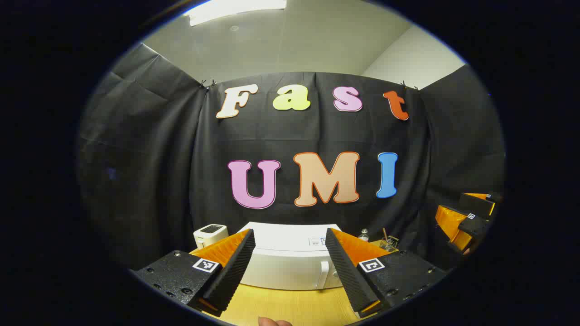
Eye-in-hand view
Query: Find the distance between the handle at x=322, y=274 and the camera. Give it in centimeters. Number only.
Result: 28.8
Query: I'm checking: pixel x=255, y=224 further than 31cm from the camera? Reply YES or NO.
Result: YES
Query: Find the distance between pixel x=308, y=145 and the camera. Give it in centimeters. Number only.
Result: 74.0
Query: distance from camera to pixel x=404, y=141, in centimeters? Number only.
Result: 70.2
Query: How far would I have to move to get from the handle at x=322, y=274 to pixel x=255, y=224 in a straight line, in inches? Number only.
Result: 14.3
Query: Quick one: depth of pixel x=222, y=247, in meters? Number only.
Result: 0.096
